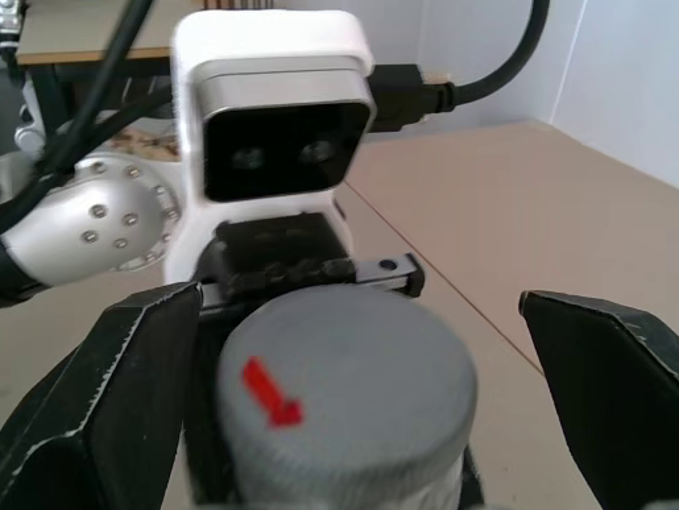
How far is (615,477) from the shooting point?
7.5cm

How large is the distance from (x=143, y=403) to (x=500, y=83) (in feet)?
0.439

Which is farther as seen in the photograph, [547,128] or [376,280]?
[547,128]

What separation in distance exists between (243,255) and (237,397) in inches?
2.40

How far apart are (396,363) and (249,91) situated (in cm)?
6.5

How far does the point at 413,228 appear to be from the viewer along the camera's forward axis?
1.826 ft

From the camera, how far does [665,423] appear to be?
6.6 centimetres

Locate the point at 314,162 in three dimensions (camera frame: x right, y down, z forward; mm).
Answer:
(-7, -24, 136)

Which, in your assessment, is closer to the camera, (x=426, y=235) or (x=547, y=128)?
(x=426, y=235)

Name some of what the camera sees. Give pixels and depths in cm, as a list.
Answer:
- grey ribbed lid (350, 389): 9.0 cm

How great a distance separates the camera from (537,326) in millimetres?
97

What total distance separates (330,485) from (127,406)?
0.033 meters

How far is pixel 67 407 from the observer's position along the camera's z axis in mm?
59

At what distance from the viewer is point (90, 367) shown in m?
0.064

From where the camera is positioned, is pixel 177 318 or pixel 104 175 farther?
pixel 104 175

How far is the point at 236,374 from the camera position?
9.3 cm

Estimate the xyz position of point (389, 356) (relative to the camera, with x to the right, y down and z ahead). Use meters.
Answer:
(0.009, 0.019, 0.097)

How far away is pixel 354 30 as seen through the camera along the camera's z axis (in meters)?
0.124
